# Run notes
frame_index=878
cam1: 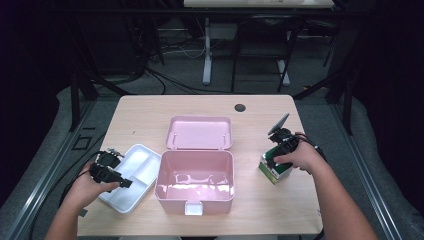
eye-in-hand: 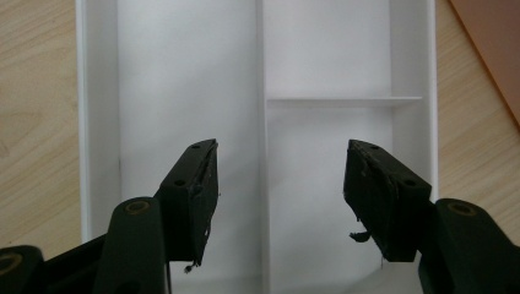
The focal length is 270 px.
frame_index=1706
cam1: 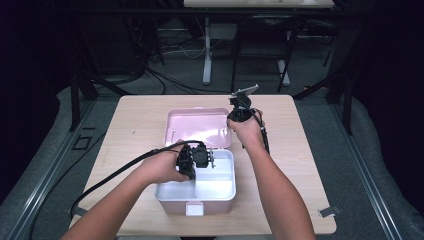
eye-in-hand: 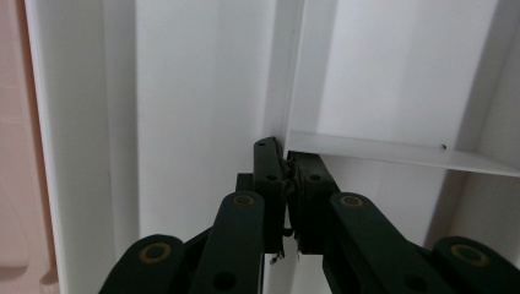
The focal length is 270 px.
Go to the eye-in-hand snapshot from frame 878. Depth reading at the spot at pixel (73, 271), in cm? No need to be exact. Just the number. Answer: 6
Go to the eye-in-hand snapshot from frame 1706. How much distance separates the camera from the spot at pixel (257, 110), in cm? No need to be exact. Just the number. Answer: 15
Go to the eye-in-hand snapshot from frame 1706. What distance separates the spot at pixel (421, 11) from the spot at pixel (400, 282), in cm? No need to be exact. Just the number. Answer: 13
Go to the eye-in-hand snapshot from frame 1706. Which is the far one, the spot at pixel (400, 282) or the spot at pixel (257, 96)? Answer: spot at pixel (257, 96)
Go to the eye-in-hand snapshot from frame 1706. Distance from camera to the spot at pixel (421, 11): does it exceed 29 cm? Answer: Nope
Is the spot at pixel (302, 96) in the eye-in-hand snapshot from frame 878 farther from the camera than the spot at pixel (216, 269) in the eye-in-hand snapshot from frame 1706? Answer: Yep
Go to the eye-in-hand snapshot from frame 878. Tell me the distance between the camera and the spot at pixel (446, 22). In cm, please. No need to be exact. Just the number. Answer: 15
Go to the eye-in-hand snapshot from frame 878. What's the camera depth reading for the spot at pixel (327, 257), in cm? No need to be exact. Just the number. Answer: 15
